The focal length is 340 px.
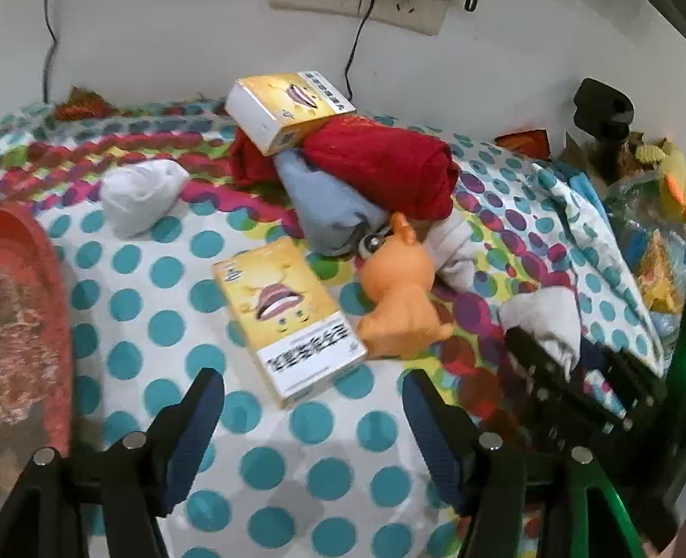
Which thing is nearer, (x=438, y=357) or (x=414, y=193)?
(x=414, y=193)

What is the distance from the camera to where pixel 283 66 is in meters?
0.295

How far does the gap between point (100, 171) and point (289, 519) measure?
30.8 cm

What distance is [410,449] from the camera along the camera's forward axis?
17.5cm

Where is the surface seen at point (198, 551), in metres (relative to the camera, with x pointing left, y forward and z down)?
(0.071, 0.118, 0.143)

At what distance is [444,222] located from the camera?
8.47 inches

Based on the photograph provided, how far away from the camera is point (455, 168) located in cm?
20.4

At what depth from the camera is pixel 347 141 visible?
205 mm

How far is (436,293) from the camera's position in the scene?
23.7 cm

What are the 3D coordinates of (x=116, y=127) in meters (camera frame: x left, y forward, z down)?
(0.233, 0.266, -0.162)

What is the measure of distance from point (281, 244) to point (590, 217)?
1.115 feet

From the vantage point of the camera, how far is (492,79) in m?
0.311

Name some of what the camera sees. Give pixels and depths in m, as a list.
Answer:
- yellow box [288, 321]: 0.170 m

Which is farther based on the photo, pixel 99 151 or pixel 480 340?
pixel 99 151

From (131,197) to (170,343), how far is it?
0.094 m

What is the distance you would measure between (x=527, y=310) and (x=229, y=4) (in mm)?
365

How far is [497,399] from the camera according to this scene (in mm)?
202

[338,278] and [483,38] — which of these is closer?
[338,278]
